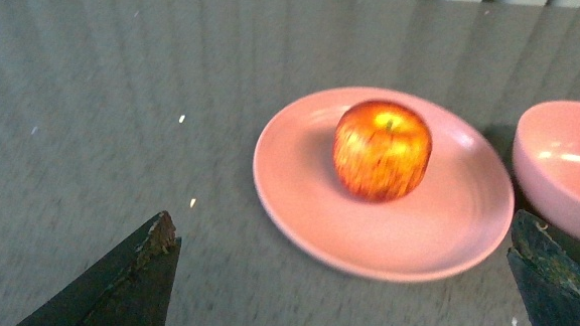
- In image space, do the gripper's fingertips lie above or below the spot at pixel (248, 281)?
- Above.
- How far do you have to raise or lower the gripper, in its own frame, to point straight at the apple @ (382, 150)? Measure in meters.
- 0.07 meters down.
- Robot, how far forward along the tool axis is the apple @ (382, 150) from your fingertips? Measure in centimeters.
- ~14 centimeters.
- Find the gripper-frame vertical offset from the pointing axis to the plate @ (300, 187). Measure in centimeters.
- 12 centimeters down.
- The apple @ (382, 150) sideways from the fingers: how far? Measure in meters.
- 0.05 meters to the right.
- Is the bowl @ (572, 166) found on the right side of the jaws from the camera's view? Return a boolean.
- True
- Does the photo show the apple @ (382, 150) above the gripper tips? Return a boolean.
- True.
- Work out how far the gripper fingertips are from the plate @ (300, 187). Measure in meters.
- ~0.21 meters.
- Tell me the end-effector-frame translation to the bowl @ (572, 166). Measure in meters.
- 0.23 meters to the right / 0.13 meters down / 0.21 meters forward.
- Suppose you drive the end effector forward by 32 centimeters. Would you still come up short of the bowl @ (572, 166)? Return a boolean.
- False
